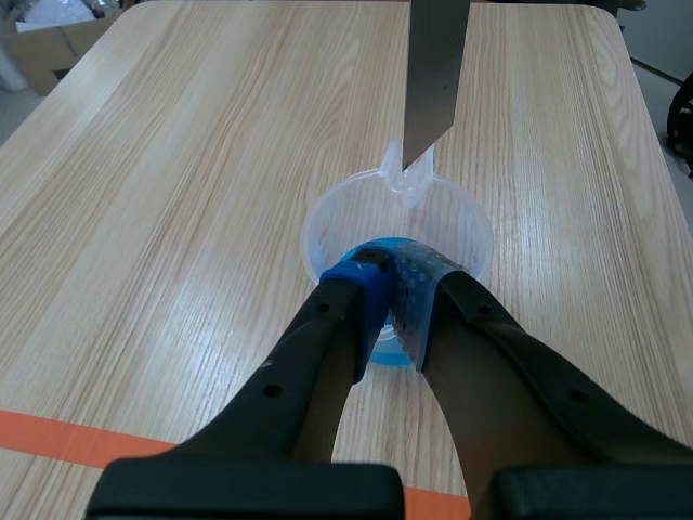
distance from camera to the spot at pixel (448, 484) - 22 cm
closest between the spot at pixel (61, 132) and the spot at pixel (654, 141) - the spot at pixel (654, 141)
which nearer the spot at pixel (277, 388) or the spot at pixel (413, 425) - the spot at pixel (277, 388)
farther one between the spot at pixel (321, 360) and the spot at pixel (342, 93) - the spot at pixel (342, 93)
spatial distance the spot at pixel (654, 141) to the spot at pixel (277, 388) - 42 cm
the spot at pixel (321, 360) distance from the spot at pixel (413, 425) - 19 cm
